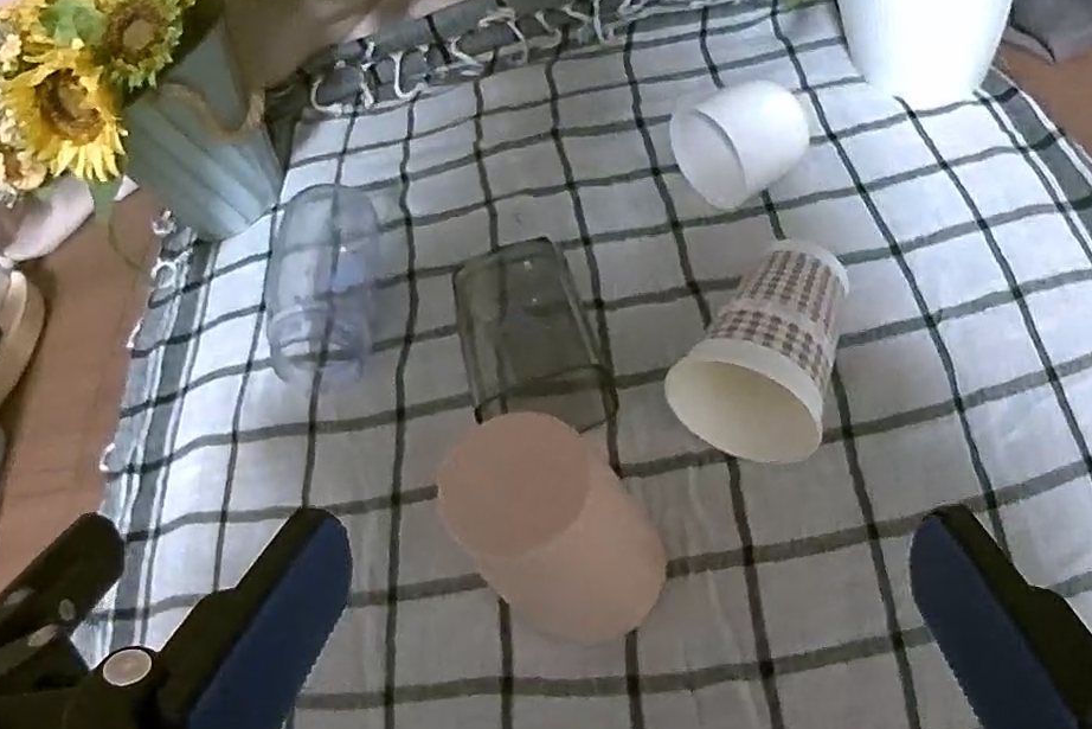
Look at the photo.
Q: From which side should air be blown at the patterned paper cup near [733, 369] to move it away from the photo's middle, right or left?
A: left
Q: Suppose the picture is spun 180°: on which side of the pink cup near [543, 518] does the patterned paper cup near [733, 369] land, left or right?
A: left
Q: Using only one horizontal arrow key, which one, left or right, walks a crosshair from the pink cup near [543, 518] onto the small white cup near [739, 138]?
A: right
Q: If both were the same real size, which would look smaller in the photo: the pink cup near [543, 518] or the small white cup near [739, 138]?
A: the small white cup
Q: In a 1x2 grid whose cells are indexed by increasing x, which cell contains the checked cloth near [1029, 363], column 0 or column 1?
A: column 1
